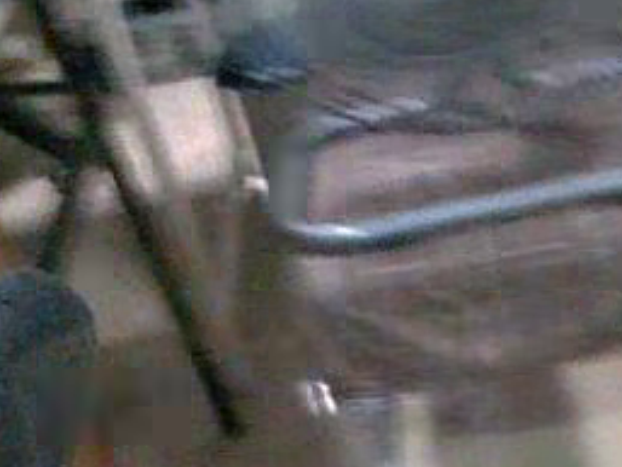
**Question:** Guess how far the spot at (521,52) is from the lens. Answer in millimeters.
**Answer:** approximately 806 millimeters

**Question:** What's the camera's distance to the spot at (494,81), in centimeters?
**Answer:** approximately 92.2 centimeters

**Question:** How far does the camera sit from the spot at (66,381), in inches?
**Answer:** approximately 3.7 inches

